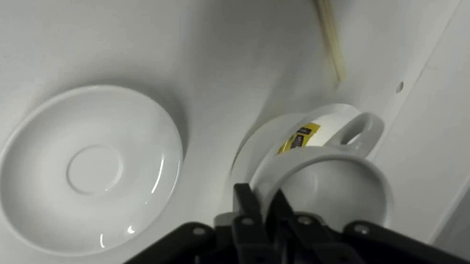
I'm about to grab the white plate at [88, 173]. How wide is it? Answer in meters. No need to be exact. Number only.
0.12
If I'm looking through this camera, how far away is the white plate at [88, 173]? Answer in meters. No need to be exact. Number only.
0.23
